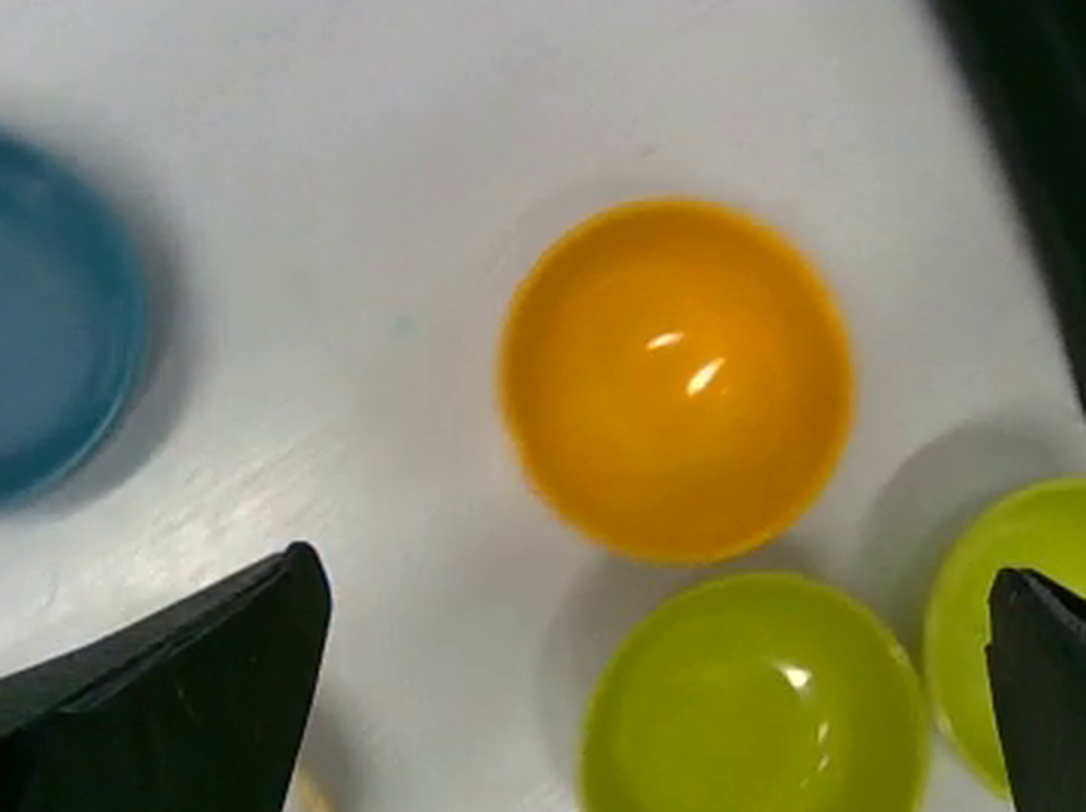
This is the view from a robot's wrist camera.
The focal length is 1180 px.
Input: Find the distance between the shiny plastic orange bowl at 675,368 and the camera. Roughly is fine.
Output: about 16 in
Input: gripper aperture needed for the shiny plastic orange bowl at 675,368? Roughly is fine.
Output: about 4 in
